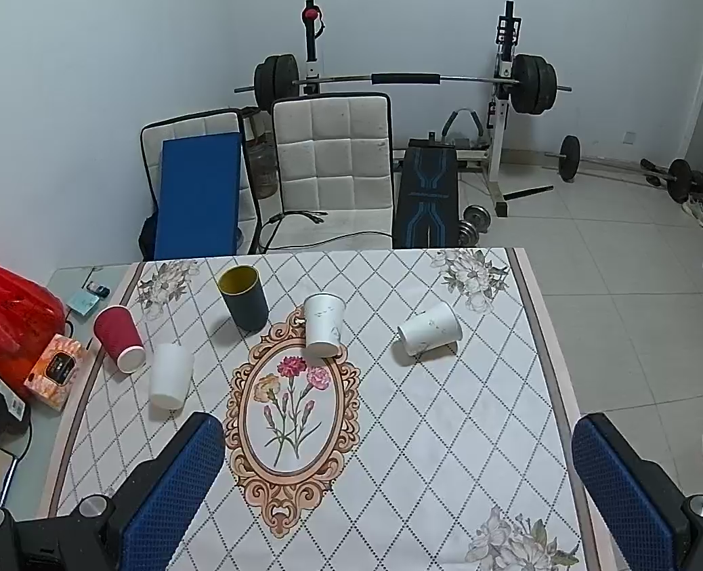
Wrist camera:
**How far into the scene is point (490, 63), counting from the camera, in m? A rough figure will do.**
2.06

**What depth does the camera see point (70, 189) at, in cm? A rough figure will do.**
100

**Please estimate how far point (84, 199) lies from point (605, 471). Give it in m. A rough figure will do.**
1.38

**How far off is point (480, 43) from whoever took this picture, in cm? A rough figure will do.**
197

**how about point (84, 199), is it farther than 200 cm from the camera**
No.

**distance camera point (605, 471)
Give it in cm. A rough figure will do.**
8

